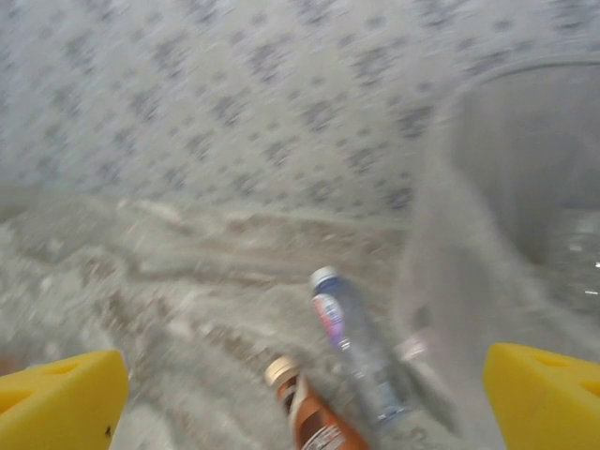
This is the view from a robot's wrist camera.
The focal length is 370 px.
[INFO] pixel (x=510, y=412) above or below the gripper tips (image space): Below.
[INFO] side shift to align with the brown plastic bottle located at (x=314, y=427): Right by 1 cm.
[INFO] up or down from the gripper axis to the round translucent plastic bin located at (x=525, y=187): Down.
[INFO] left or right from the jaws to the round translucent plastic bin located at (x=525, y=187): Right.
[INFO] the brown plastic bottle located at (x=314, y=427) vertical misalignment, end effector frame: Down by 24 cm.
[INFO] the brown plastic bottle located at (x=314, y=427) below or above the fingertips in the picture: Below.
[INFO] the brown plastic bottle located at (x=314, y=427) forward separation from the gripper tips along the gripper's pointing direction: 15 cm.
